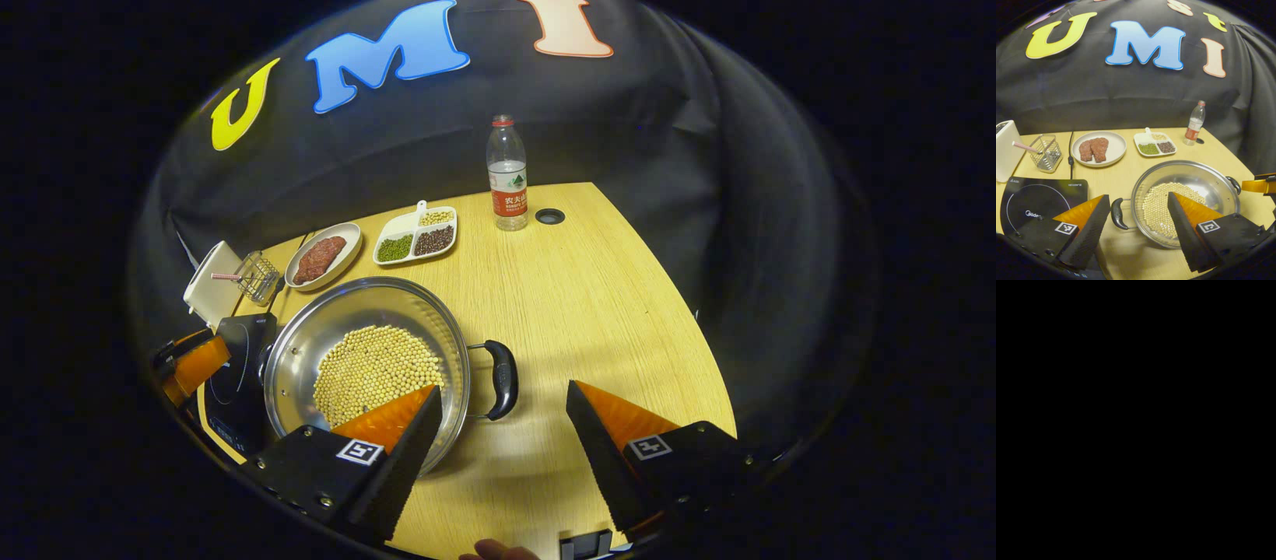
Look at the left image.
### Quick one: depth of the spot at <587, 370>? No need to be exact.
roughly 240 mm

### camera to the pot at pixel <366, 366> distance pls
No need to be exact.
roughly 275 mm

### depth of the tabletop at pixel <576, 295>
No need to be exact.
roughly 312 mm

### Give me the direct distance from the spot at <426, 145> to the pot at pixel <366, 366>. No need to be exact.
roughly 471 mm

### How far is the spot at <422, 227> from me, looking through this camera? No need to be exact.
roughly 453 mm

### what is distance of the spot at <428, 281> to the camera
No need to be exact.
roughly 369 mm

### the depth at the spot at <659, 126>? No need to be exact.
roughly 353 mm

